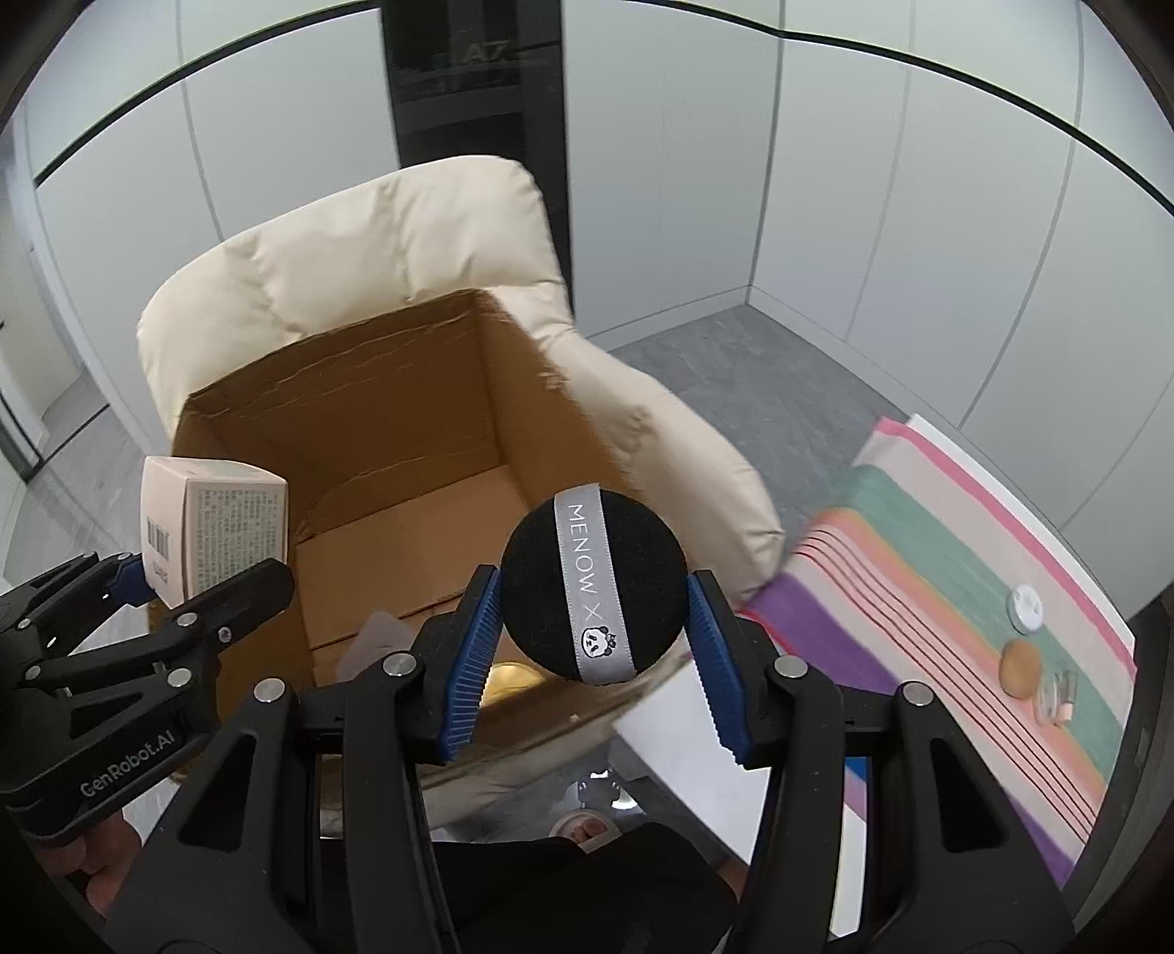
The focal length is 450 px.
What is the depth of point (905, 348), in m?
1.076
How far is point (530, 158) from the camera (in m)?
0.819
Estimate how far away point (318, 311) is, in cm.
42.3
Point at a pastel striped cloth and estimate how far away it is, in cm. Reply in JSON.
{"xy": [894, 588], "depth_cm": 34.3}
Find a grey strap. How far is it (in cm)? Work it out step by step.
Position in the image: (588, 577)
Edge pixels: (565, 590), (615, 580)
Size in pixels = √((615 - 565)² + (590 - 580)²) = 51 px
Actual size ≈ 1.3 cm
Depth = focal length × actual size / size in pixels = 450 × 1.3 / 51 = 11.5 cm
